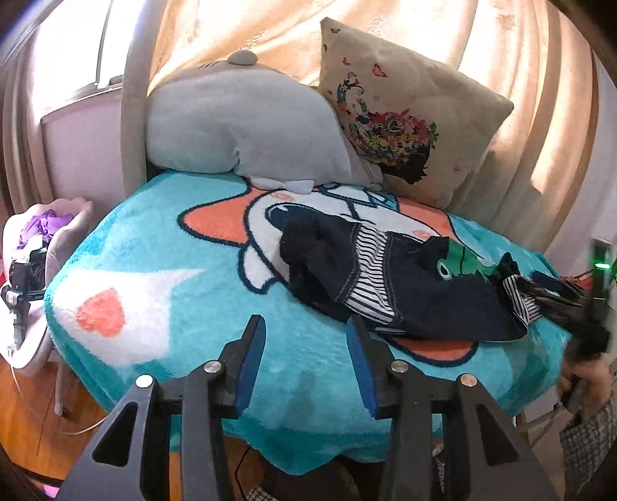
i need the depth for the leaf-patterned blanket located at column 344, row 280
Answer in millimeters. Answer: no leaf-patterned blanket visible
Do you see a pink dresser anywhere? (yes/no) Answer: no
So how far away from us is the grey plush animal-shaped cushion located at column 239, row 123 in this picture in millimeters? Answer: approx. 304 mm
